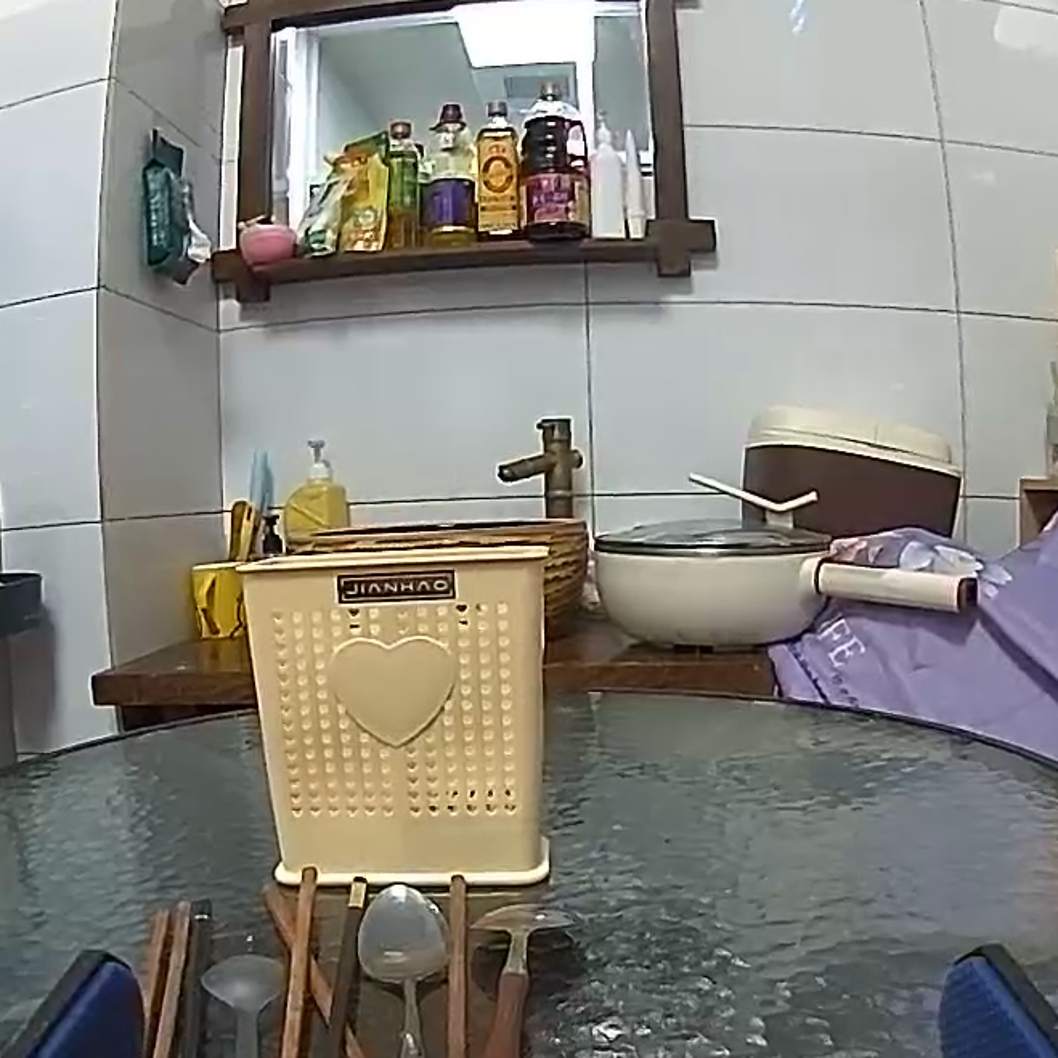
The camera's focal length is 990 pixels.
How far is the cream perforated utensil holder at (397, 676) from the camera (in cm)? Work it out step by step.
True size ≈ 13.2 cm
Opposite edges: (261, 718), (542, 714)
Size in the image = √((542 − 261)² + (718 − 714)²) = 281 px
Distance from the camera = focal length × true size / size in the image = 990 × 13.2 / 281 = 46.5 cm
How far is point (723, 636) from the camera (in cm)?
107.7
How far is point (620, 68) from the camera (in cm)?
138.4
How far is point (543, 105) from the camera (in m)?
1.307
